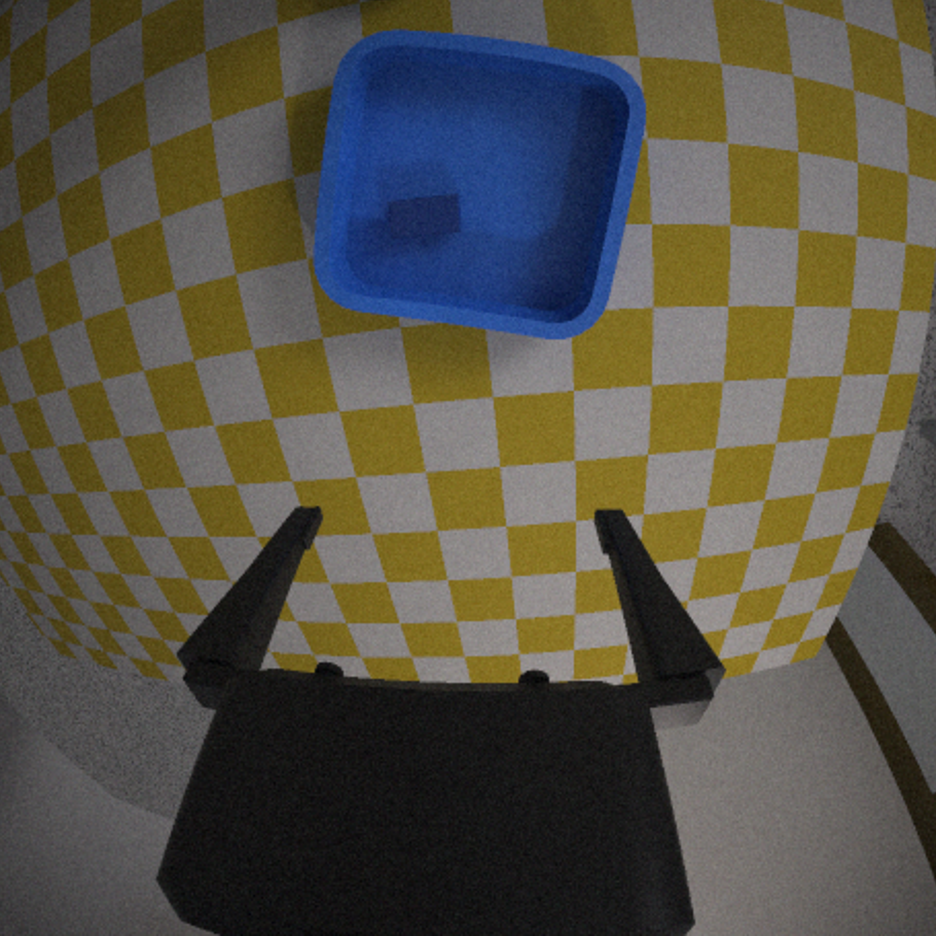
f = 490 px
The sideways correction needed to align the end effector with the block is 0.022m to the left.
Relative to my fingers, the tray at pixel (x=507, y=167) is on my right.
Between the spot at pixel (x=566, y=350) and the spot at pixel (x=130, y=544), the end-of-arm tool is nearest to the spot at pixel (x=566, y=350).
Measured along the approach axis, the fingertips are short of the block by 0.130m.
The spot at pixel (x=502, y=311) sits 0.126m from the gripper's fingertips.
The approach depth from the fingertips to the tray is about 0.143m.
